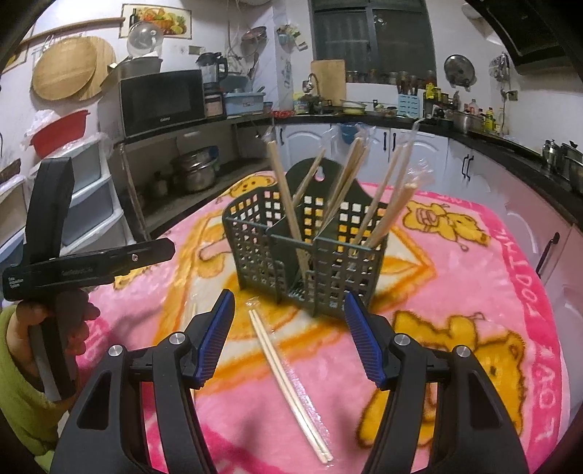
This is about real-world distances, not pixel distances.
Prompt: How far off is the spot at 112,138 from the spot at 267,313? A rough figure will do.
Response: 1008 millimetres.

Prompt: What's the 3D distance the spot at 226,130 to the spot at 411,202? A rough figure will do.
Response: 1571 millimetres.

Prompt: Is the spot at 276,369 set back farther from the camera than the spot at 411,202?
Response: No.

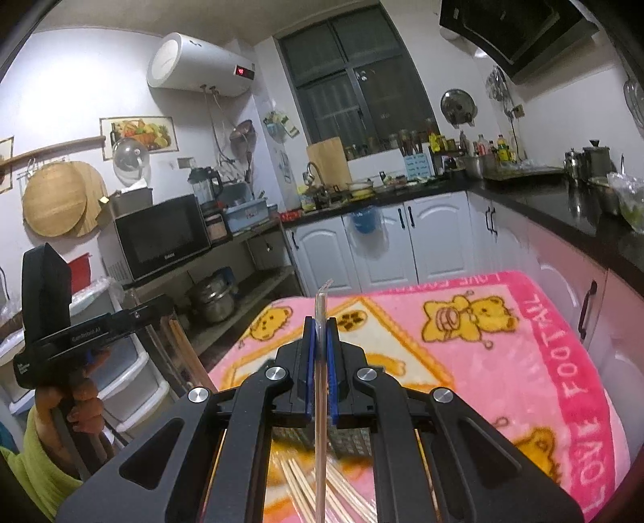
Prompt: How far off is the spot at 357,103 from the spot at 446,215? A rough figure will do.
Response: 1342 millimetres.

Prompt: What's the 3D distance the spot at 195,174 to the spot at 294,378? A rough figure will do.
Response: 1363 millimetres.

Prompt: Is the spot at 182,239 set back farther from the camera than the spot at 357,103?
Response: No.

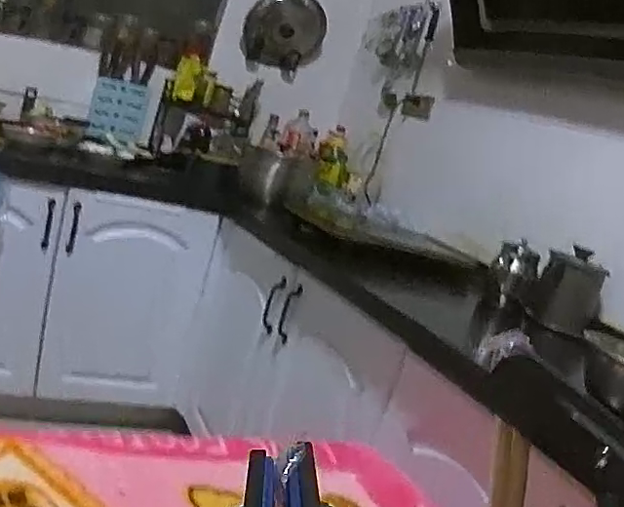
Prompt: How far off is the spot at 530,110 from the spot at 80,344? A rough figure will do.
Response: 1328 millimetres.

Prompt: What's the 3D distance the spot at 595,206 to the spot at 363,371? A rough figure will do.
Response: 690 millimetres.

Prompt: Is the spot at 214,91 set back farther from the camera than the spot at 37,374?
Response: Yes.

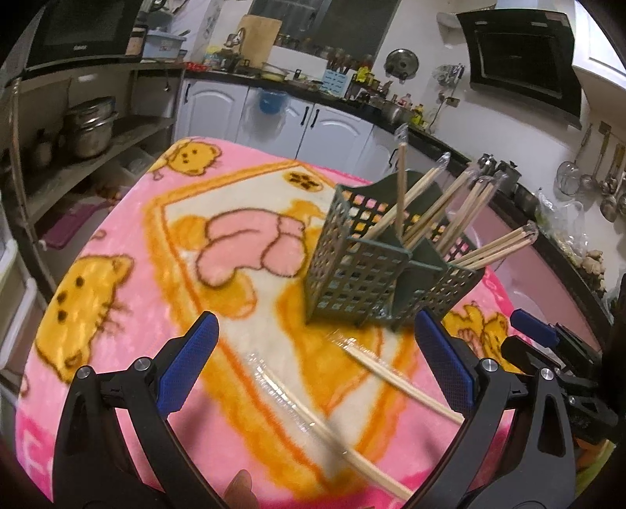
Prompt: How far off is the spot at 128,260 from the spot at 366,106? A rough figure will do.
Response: 1824 millimetres.

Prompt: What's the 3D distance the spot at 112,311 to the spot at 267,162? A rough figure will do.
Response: 466 millimetres.

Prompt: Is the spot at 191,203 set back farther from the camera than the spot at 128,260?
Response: Yes.

